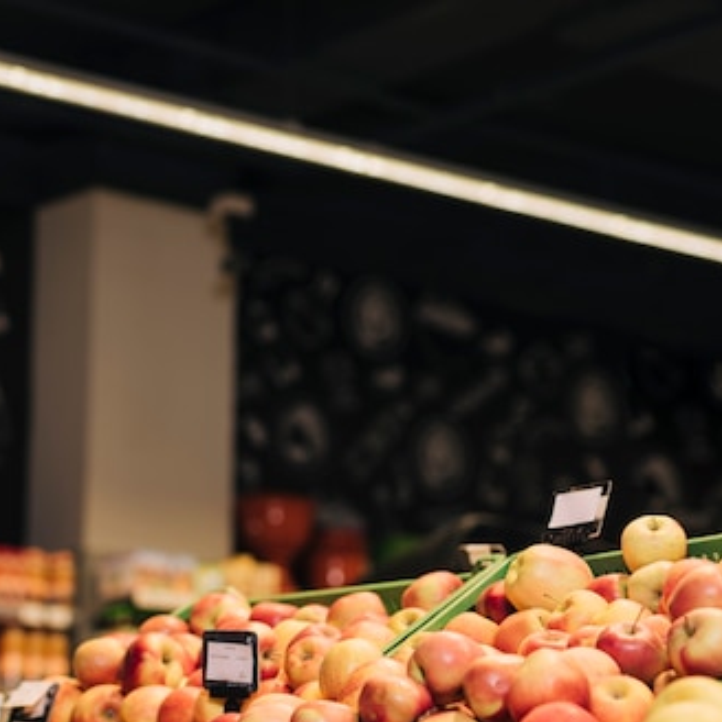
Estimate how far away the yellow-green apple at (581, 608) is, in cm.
255.6
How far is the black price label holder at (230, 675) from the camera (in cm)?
267.0
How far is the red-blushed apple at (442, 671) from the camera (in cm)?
232.2
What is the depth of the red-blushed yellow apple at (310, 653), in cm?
278.1
